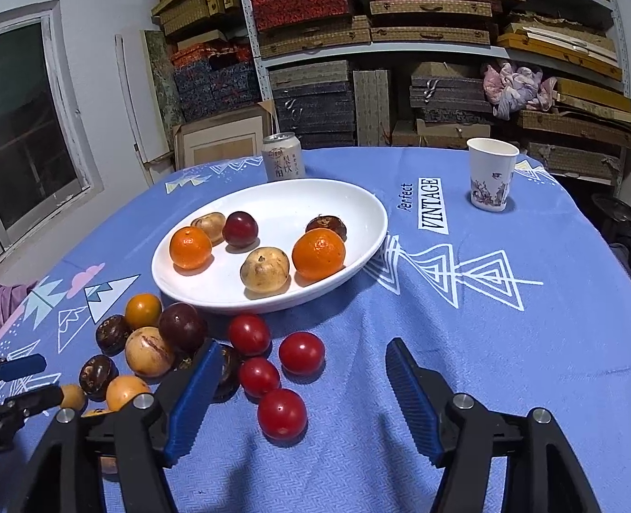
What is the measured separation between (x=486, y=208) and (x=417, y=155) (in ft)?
0.784

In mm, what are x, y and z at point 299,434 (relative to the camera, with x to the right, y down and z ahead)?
(-9, 108, 154)

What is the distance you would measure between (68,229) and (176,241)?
125.2 centimetres

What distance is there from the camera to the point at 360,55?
1.144m

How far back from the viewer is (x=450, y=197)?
0.378 metres

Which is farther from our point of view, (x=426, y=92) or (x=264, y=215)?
(x=426, y=92)

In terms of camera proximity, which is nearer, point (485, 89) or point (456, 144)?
point (485, 89)

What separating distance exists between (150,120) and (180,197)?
1232 mm

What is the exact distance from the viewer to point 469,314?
207 mm

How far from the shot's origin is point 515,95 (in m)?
0.848

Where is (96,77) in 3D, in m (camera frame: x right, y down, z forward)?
(-1.094, -0.929, 0.953)

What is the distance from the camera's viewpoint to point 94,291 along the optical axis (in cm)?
32.0

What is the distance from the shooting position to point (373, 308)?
0.230m

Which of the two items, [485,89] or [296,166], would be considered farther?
[485,89]

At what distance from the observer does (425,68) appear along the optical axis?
105.1cm

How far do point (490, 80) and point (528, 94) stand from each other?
18.3 cm

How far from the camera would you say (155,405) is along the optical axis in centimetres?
6.5

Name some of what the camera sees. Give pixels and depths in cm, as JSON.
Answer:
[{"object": "paper cup", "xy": [491, 174], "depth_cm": 30.5}, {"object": "blue patterned cloth", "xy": [517, 372], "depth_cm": 15.5}, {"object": "white oval plate", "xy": [285, 210], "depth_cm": 39.3}, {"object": "drink can", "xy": [283, 158], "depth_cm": 44.2}]
